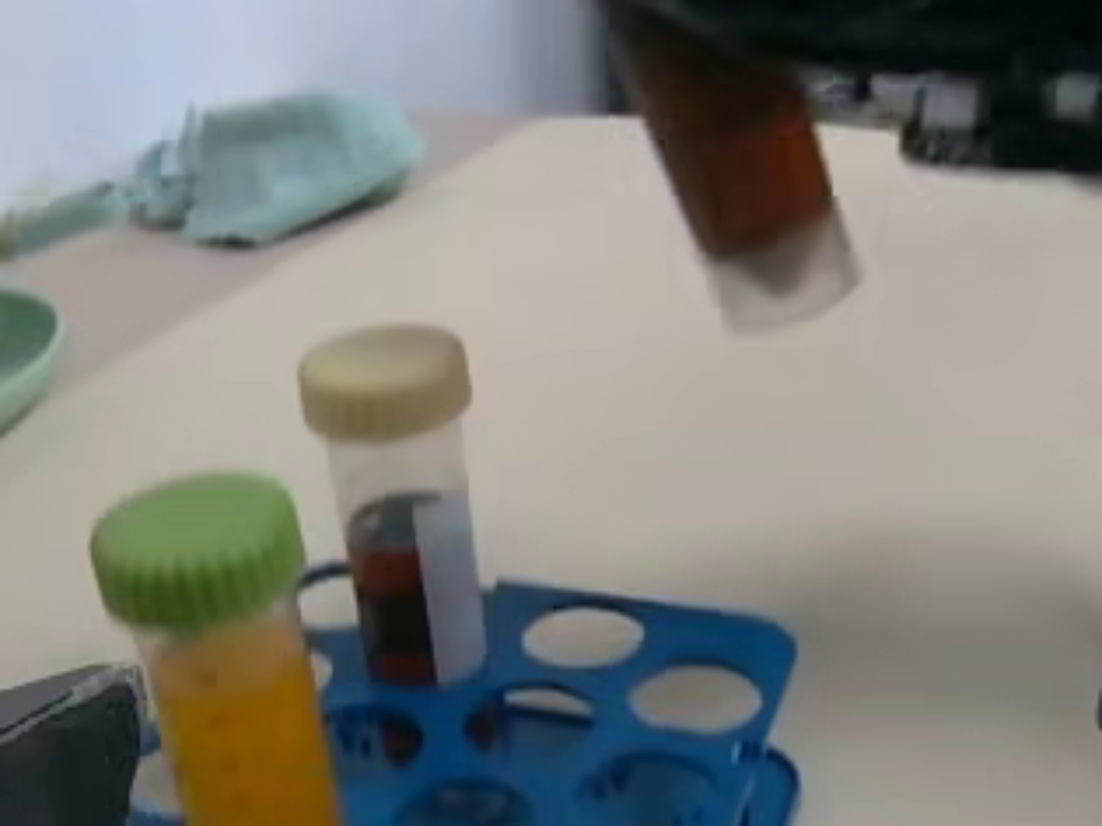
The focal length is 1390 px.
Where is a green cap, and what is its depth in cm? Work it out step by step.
Location: (190, 554)
Endpoints: (101, 580), (299, 523)
Span in the image = √((299 - 101)² + (580 - 523)²) = 206 px
Actual span ≈ 3.2 cm
Distance from the camera = focal length · actual span / span in the image = 1390 · 3.2 / 206 = 21.6 cm
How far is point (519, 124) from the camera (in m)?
0.94
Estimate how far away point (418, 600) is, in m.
0.29
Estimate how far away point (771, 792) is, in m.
0.32
